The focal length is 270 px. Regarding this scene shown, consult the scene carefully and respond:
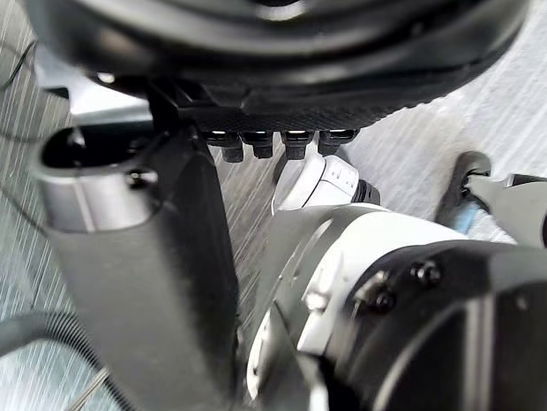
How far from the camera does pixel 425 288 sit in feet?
0.215

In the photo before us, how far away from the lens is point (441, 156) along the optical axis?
546mm

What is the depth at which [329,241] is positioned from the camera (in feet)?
0.364

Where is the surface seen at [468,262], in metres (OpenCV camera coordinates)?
(0.046, 0.013, 0.063)

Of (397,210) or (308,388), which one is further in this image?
(397,210)

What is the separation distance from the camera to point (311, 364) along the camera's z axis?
0.082 m

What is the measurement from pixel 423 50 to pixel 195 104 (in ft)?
0.149

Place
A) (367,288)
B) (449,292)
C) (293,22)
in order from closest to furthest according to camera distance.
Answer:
(293,22) < (449,292) < (367,288)

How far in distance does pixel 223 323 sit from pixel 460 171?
61.0 centimetres

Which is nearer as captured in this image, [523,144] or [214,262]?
[214,262]

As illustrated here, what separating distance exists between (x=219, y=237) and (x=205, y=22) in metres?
0.042

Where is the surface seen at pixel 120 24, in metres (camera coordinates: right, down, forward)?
(-0.021, -0.025, 0.038)

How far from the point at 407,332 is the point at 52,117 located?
0.900 meters

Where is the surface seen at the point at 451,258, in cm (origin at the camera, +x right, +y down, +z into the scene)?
(4.4, 1.3, 6.7)

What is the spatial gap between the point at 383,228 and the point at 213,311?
0.249 ft

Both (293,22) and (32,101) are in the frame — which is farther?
(32,101)

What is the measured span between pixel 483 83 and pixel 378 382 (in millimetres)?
645

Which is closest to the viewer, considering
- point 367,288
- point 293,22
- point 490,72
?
point 293,22

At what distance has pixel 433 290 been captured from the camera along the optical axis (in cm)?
6.3

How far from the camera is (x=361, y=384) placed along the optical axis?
6.7 centimetres

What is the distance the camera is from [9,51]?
2.202 ft

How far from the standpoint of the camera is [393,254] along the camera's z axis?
9.0 centimetres

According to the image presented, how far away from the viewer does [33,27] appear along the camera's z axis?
0.041m
